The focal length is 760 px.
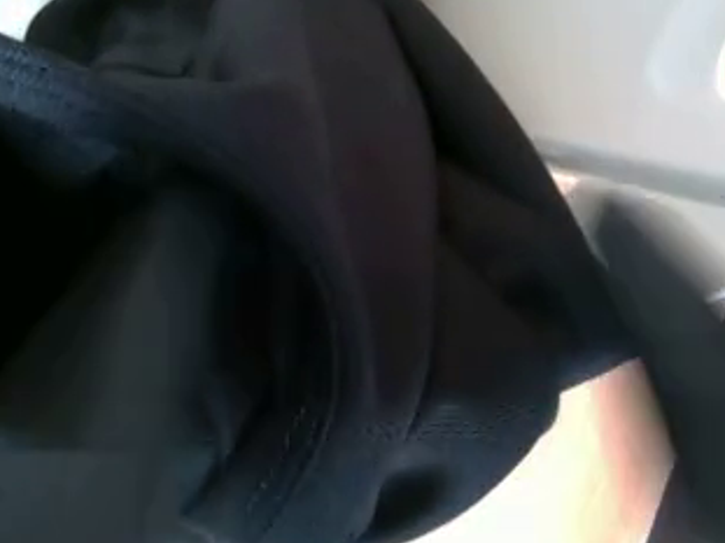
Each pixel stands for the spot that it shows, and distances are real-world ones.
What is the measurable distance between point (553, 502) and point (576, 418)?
7.4 cm

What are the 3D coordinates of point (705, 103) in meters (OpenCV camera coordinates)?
(0.074, -0.036, 0.163)

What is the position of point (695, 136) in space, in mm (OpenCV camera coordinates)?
(70, -28, 159)

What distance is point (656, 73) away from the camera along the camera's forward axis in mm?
180

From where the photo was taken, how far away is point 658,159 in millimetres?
162

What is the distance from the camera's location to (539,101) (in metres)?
0.212

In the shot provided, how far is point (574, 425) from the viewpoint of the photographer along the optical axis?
0.580 m

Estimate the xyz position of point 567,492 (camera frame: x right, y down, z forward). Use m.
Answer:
(0.162, 0.174, 0.601)

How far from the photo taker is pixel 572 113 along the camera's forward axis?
198 mm

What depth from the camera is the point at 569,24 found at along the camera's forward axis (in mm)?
216

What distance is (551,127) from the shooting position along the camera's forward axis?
0.663ft

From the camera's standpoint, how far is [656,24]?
0.187 meters

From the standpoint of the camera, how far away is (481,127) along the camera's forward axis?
174 mm
